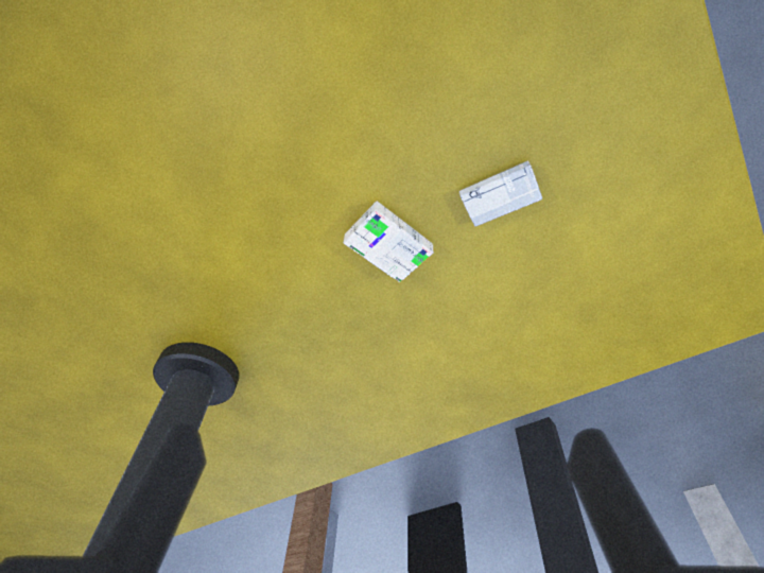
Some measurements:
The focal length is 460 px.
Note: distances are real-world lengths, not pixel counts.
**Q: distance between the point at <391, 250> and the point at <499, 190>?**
10 cm.

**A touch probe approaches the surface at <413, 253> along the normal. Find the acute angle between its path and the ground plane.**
90 degrees.

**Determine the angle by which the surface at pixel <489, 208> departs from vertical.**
90 degrees.

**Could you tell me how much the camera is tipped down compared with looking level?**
50 degrees.

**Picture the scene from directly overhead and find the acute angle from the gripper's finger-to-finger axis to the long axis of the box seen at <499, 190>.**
28 degrees.

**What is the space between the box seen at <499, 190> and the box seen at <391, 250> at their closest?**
4 cm.

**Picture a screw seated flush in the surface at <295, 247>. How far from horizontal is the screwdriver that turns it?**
90 degrees.

